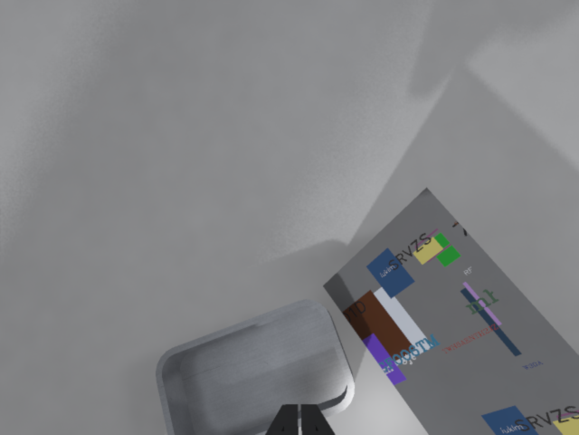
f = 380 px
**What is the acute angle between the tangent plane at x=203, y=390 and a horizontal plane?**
About 0°

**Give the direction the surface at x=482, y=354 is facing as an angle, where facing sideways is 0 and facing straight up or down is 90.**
About 41°

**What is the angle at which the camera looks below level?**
About 72°

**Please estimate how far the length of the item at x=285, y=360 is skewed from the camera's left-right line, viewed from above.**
About 19°

